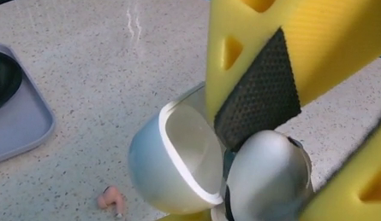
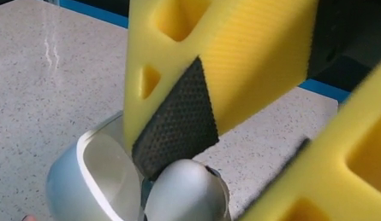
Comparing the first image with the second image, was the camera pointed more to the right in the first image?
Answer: no
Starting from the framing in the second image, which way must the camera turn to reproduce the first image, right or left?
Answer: left
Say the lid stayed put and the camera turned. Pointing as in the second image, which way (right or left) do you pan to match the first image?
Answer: left
